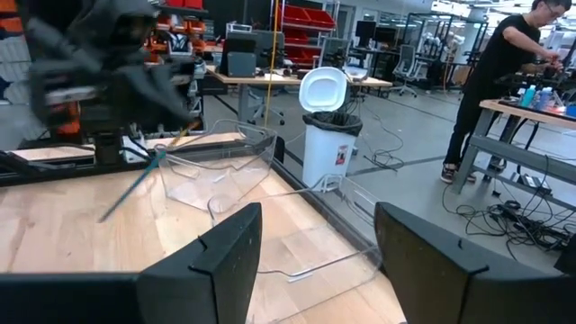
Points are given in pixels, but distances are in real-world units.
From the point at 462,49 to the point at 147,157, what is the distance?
6.432 meters

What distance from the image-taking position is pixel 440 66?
5.705 metres

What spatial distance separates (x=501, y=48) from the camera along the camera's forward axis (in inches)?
87.02

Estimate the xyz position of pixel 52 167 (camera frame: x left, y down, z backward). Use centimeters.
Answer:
(50.1, 0.9, -60.8)

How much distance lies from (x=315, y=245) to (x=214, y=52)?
7.890ft

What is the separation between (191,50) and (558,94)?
9.121 feet

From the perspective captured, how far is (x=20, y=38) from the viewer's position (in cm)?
215.2

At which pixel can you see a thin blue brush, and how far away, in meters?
[150,166], 0.677 meters

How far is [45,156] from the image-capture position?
2.222ft

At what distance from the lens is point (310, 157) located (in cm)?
231.2

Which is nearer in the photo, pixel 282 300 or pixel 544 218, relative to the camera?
pixel 282 300

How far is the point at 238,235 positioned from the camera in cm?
7.6

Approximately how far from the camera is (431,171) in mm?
2992

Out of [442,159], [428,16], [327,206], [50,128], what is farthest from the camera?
[428,16]

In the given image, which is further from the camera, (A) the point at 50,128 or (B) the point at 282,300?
(B) the point at 282,300

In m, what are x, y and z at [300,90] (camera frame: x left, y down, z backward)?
(-0.081, -0.569, -2.270)

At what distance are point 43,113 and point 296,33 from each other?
536.1cm

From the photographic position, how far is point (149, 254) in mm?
454
